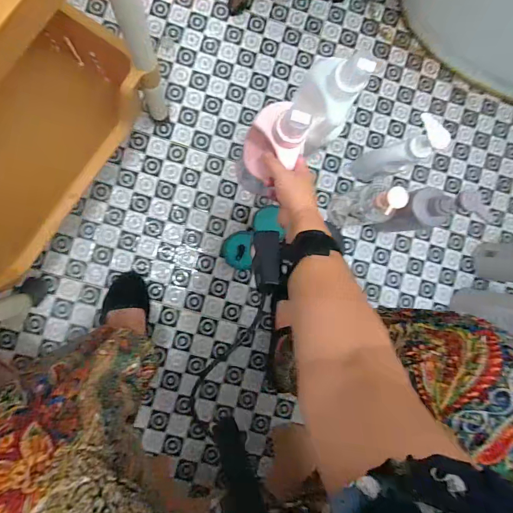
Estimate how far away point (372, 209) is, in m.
0.57
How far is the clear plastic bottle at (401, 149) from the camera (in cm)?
60.7
